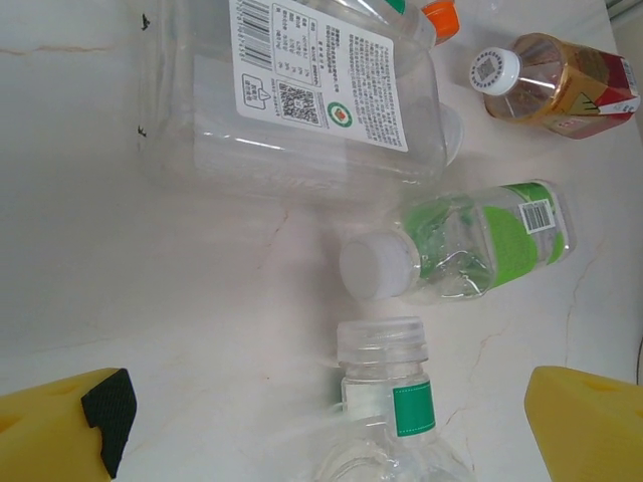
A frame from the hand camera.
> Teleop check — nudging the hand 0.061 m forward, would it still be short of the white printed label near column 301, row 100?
Yes.
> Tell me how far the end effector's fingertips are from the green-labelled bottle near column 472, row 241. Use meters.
0.130 m.
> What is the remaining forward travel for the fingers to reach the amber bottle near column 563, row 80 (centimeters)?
23.3 cm.
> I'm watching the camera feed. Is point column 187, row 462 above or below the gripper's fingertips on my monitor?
Below.
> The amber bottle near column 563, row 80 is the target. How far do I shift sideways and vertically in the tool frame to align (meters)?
Right 0.169 m / up 0.054 m.
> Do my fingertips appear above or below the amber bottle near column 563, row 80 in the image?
Below.
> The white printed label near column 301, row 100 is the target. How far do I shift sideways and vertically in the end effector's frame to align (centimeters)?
Left 1.0 cm / up 5.4 cm.
